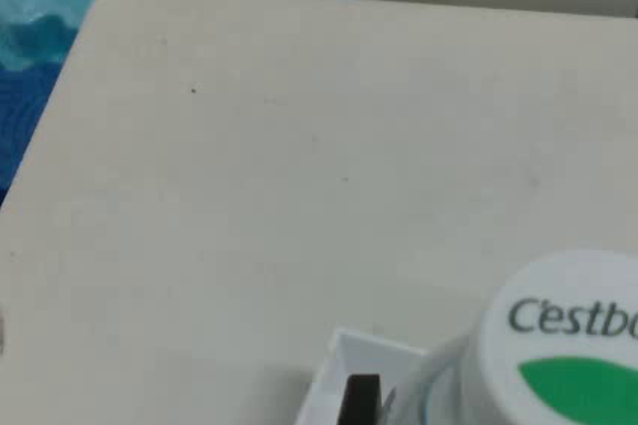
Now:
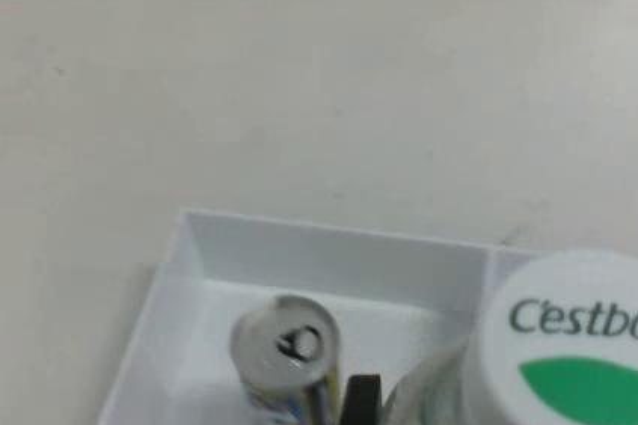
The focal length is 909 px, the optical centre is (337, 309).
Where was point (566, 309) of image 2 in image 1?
moved
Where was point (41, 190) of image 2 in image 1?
[156, 245]
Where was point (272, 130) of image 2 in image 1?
[445, 192]
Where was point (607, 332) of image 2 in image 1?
moved
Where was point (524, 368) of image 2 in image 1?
moved
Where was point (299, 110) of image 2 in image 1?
[481, 168]
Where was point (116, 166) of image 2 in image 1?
[249, 222]
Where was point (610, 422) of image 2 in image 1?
moved
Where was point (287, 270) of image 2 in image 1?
hidden
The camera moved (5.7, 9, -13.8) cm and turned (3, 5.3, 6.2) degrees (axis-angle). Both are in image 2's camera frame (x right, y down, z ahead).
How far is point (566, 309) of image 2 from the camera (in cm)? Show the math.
Same point in image 1: it moved, so can't triangulate
Depth ≈ 13.3 cm
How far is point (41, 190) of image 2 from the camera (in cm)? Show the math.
Same point in image 1: (156, 245)
Lens distortion: small
With the camera's turn undone = (156, 245) rotated by (-3, -5.3, -6.2) degrees = (64, 317)
Parallax in y = 317 − 190 = 127 px
Pixels from centre = 317 − 309 = 8 px
Depth = (focal length × move down − pixels from centre × move ahead) ÷ parallax = (909 × 9 − 8 × (-13.8)) ÷ 127 = (8181 − (-110.4)) ÷ 127 = 8291.4 ÷ 127 = 65.3 cm
